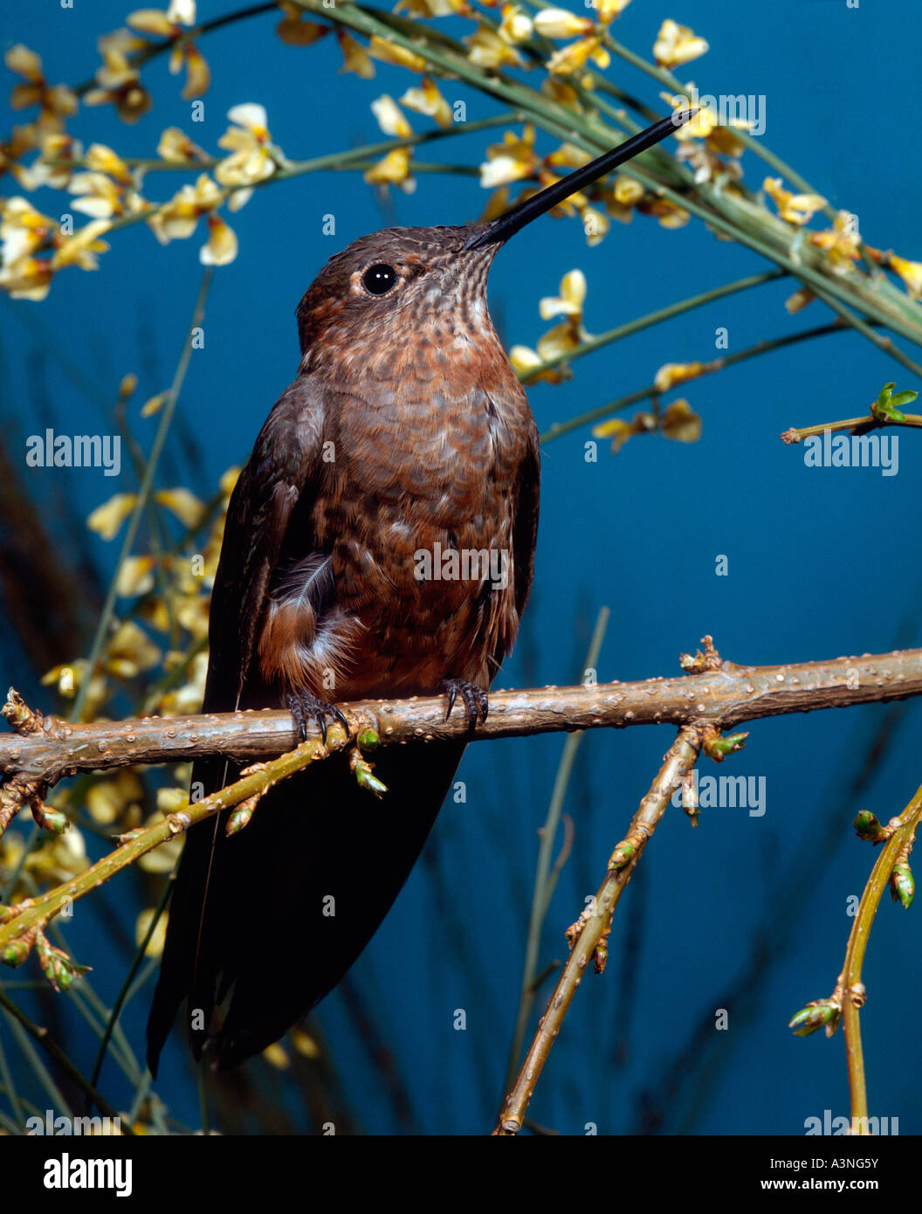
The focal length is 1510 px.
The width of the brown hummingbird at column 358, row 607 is 5.0 centimeters.
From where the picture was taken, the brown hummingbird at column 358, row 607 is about 25.3 centimeters away.
